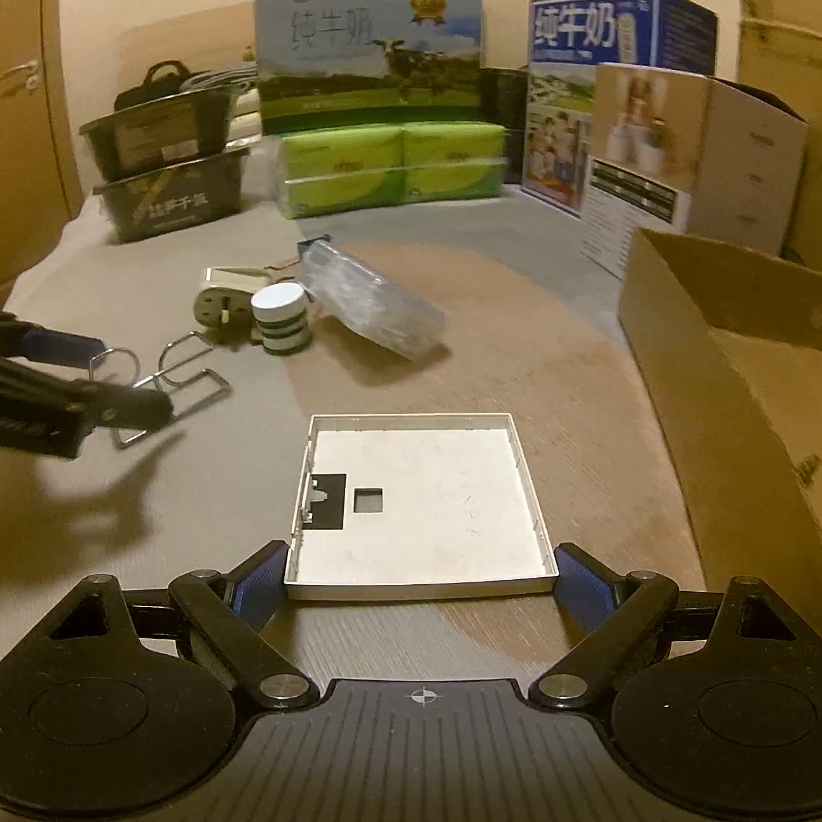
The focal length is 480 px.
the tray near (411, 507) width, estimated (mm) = 82
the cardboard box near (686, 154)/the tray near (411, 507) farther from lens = cardboard box
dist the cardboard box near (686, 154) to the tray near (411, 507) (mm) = 286
